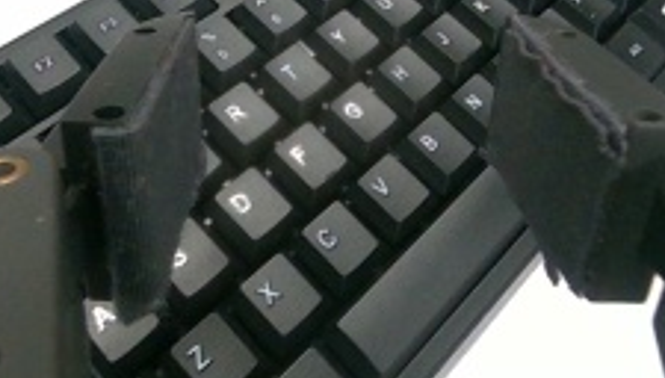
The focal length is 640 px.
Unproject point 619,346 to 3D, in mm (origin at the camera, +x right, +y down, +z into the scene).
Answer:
(73, 40, 171)

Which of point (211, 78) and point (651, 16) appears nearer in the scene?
point (211, 78)

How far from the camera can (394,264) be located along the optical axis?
0.150 metres

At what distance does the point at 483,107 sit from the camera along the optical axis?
17.0 cm

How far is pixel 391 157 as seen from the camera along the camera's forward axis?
0.159 meters

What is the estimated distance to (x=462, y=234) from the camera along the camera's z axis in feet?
0.513

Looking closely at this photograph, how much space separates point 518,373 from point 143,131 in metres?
0.120

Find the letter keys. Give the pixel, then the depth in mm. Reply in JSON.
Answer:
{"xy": [388, 10], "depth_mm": 177}

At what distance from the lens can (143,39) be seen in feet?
0.324

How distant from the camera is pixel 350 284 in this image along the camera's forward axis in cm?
14.7

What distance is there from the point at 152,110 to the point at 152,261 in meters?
0.021

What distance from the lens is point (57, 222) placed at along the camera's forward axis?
0.227ft

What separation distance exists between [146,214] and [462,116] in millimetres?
106

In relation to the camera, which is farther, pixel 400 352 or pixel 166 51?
pixel 400 352

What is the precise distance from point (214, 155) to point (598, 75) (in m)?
0.088

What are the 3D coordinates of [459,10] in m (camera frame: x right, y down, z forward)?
(0.037, -0.053, 0.186)

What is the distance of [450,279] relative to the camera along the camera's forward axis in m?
0.151

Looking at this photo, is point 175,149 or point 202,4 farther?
point 202,4
